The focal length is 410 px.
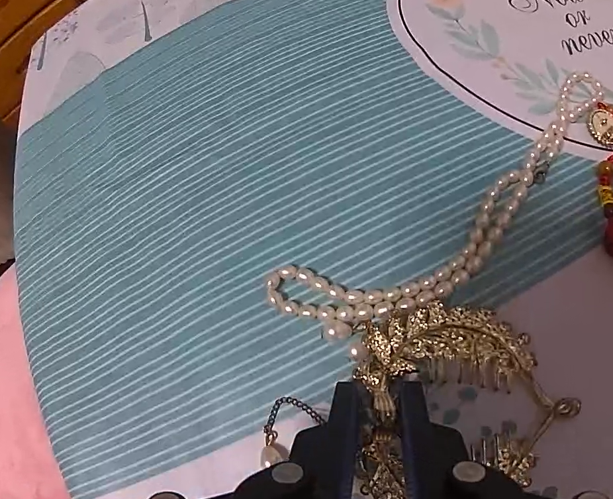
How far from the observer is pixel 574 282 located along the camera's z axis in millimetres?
124

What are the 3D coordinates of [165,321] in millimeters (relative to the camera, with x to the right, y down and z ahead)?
(-58, 27, 155)

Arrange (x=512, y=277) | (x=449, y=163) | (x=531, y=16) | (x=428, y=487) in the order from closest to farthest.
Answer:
(x=428, y=487)
(x=512, y=277)
(x=449, y=163)
(x=531, y=16)

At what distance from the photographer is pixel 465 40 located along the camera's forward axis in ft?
0.57

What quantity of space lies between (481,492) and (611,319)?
9.9 cm

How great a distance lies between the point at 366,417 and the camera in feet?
0.38

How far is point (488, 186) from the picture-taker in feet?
0.47

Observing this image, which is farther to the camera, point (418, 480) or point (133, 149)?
point (133, 149)

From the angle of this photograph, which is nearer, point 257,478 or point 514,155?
point 257,478

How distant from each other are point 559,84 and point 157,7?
0.870 ft

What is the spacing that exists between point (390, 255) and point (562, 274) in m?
0.06

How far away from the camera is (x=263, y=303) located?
0.15 meters

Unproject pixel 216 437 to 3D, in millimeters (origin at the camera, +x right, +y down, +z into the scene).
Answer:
(-35, 67, 135)

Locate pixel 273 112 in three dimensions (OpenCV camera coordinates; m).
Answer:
(-0.017, -0.062, 0.179)

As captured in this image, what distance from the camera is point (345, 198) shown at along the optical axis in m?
0.15

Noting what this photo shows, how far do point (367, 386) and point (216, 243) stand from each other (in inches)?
3.19

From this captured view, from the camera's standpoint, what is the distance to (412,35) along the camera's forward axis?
181 mm

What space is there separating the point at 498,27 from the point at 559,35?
1.36 inches

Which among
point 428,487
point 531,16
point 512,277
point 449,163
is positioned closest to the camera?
point 428,487

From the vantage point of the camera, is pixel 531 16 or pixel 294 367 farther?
pixel 531 16

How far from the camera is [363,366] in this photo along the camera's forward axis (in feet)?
0.42

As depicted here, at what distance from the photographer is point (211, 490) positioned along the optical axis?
0.421 ft

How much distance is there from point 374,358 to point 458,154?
0.09 m
